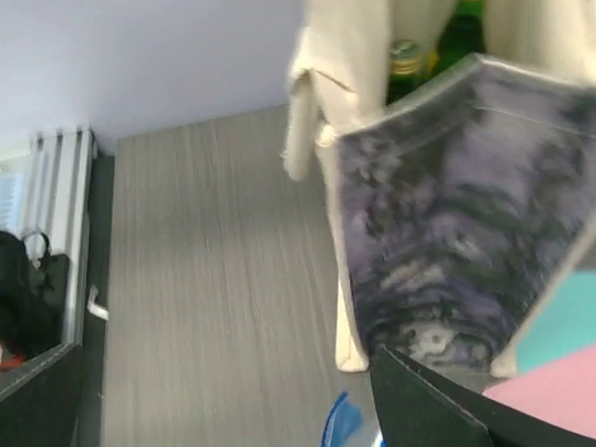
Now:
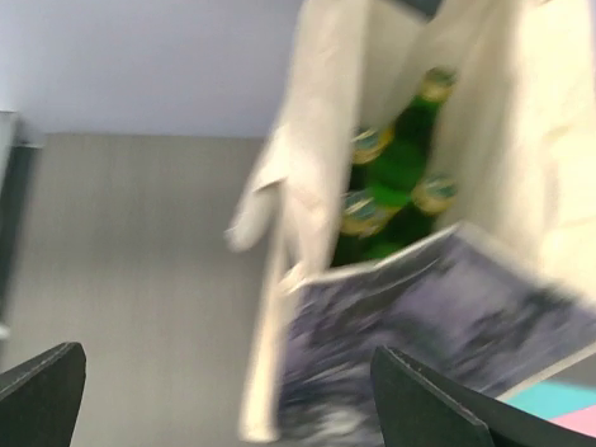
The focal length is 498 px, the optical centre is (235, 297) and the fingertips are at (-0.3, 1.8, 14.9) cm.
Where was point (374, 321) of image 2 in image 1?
[433, 199]
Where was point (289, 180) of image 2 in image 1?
[317, 66]
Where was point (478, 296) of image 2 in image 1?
[525, 135]
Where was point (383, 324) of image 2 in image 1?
[443, 202]
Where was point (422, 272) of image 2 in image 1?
[459, 118]
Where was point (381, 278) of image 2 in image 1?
[416, 123]
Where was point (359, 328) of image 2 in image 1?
[418, 208]
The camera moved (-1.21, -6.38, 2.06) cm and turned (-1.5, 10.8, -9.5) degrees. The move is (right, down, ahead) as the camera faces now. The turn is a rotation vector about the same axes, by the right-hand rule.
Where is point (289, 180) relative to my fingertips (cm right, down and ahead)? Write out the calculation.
Match in image 1: (317, 66)
Lens distortion: small
Without the rotation = (317, 66) rotated by (1.5, -10.8, 9.5) degrees = (261, 64)
Parallax in y = 64 - 180 = -116 px
Pixels from centre = 64 - 297 = -233 px
Depth = (focal length * move down - pixels from centre * move ahead) / parallax = (498 * (-6.38) - (-233) * 2.06) / (-116) = (-3177.24 - (-479.98)) / (-116) = -2697.26 / (-116) = 23.3 cm
Right of the camera = (x - centre x) * depth / focal length = (289 - 235) * 23.3 / 498 = 2.5 cm
Down from the camera = (y - centre y) * depth / focal length = (180 - 297) * 23.3 / 498 = -5.5 cm
Offset = (right, down, depth) - fingertips = (2.5, -5.5, 23.3) - (-0.3, 1.8, 14.9) = (2.8, -7.3, 8.4) cm
Is that point where the fingertips would close? no
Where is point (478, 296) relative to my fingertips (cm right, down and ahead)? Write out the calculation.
Match in image 1: (525, 135)
Lens distortion: small
Without the rotation = (525, 135) rotated by (1.5, -10.8, 9.5) degrees = (434, 174)
Parallax in y = 174 - 296 = -122 px
Pixels from centre = 174 - 297 = -123 px
Depth = (focal length * move down - pixels from centre * move ahead) / parallax = (498 * (-6.38) - (-123) * 2.06) / (-122) = (-3177.24 - (-253.38)) / (-122) = -2923.86 / (-122) = 24.0 cm
Right of the camera = (x - centre x) * depth / focal length = (478 - 235) * 24.0 / 498 = 11.7 cm
Down from the camera = (y - centre y) * depth / focal length = (296 - 297) * 24.0 / 498 = 0.0 cm
Offset = (right, down, depth) - fingertips = (11.7, 0.0, 24.0) - (-0.3, 1.8, 14.9) = (12.0, -1.8, 9.1) cm
Is that point where the fingertips would close? no
